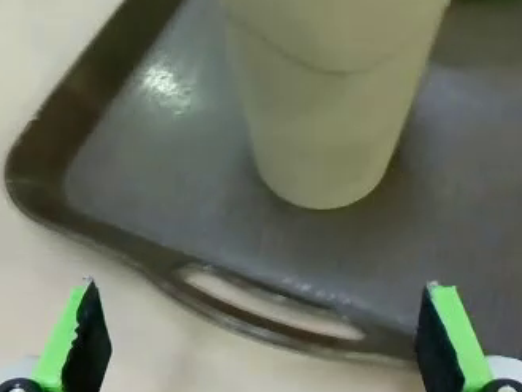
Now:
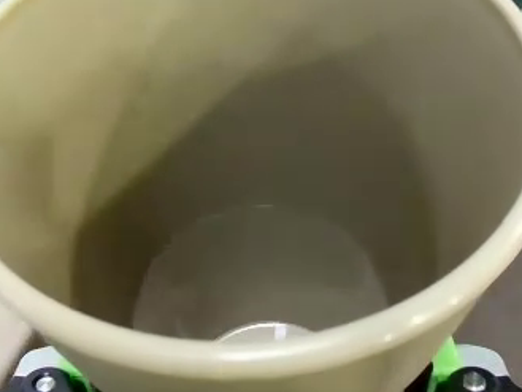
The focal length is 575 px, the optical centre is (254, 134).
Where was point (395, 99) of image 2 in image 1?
out of view
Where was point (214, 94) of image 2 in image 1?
out of view
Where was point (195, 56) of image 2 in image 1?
out of view
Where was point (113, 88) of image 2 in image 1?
out of view
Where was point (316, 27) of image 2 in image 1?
out of view
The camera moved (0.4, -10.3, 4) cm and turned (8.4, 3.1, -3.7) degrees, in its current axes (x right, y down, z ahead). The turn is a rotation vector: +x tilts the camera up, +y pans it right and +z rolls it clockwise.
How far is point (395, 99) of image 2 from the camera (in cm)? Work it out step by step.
Match in image 1: out of view, so can't triangulate
Depth by eye: about 11.5 cm
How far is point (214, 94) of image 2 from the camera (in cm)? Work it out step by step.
Match in image 1: out of view, so can't triangulate
Depth by eye: about 12.9 cm
